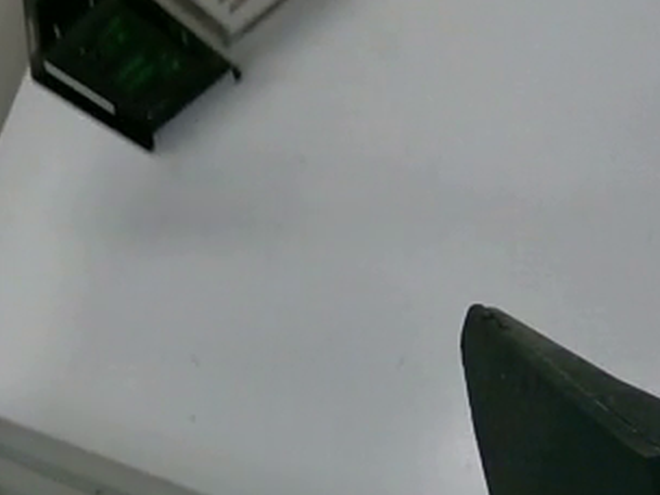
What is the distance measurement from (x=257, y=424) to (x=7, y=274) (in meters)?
0.35

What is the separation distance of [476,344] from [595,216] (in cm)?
35.3

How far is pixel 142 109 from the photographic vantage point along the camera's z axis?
0.70 m

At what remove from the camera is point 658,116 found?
1.558 ft

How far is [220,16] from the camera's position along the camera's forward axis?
0.65 meters

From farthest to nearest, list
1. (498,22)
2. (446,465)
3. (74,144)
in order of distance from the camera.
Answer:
(74,144), (498,22), (446,465)

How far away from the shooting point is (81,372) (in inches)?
26.30

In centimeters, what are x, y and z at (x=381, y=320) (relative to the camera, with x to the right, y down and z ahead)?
(3.0, 4.4, 52.8)

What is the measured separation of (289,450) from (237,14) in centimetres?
33.6

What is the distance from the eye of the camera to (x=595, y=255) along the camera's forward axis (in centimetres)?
46.7

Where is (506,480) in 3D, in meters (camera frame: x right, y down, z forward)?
(0.025, 0.034, 0.128)

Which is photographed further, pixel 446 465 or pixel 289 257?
pixel 289 257

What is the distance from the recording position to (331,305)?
553 mm

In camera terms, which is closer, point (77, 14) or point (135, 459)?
point (135, 459)

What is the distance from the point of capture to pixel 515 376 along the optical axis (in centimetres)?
12.3

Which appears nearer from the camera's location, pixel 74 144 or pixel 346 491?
pixel 346 491

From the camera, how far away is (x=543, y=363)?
0.12 meters

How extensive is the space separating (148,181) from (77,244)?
90mm

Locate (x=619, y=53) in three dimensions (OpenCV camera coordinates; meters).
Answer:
(0.166, -0.112, 0.502)

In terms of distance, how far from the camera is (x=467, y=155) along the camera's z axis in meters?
0.54

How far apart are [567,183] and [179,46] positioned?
12.64 inches

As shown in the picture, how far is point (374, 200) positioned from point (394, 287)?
65mm

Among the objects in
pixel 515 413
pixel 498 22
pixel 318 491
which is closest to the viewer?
pixel 515 413
